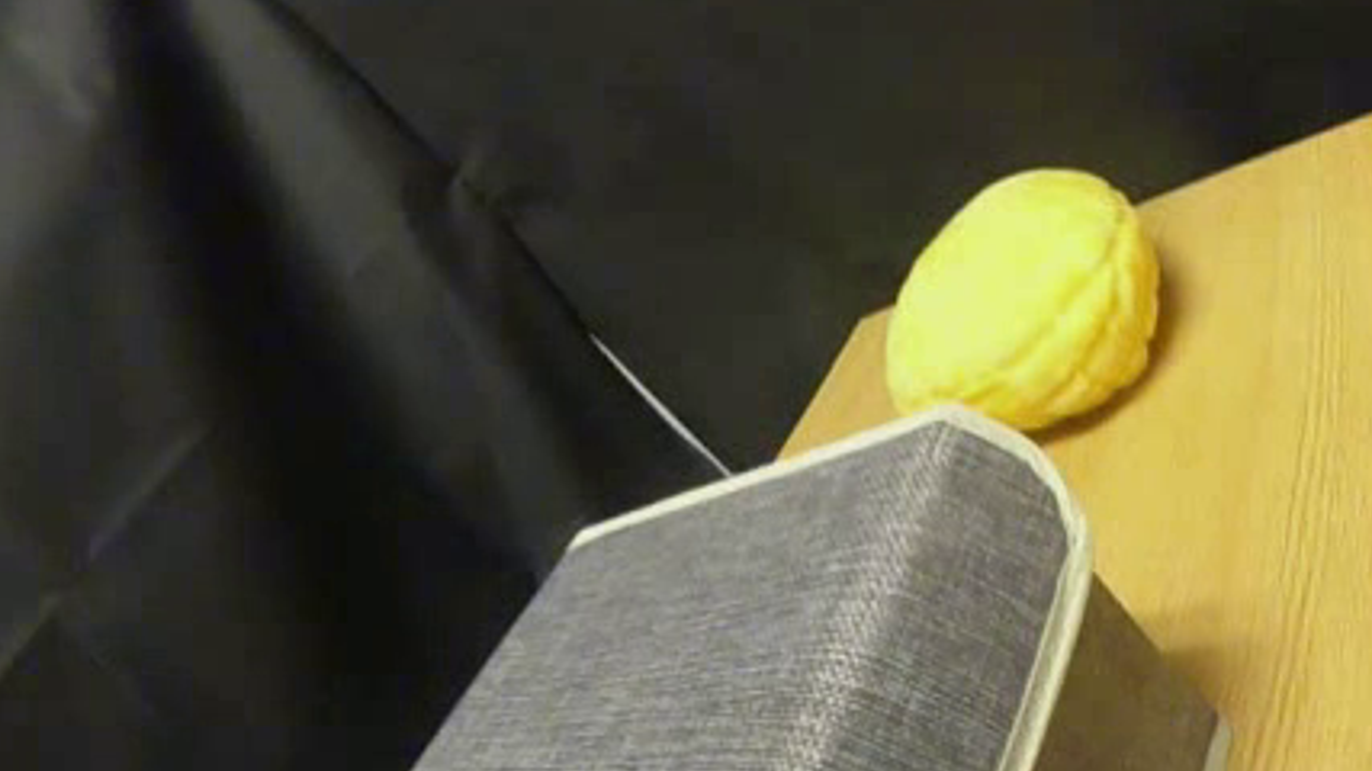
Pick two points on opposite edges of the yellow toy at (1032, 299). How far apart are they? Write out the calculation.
Actual span ≈ 13.6 cm
Edges: (903, 278), (1160, 320)
Span in the image = sqrt((1160 - 903)^2 + (320 - 278)^2) = 260 px
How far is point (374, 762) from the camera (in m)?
0.870
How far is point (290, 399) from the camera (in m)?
0.919
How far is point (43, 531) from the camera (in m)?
0.758
